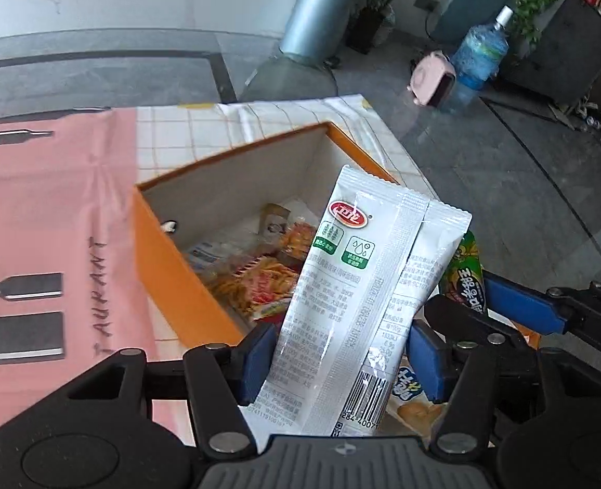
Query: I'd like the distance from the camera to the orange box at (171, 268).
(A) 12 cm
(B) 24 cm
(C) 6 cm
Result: (B)
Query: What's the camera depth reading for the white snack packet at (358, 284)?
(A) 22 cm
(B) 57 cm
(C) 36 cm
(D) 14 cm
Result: (D)
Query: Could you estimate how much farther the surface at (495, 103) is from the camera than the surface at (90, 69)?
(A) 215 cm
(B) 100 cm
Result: (B)
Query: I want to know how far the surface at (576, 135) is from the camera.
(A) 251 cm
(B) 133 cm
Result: (A)
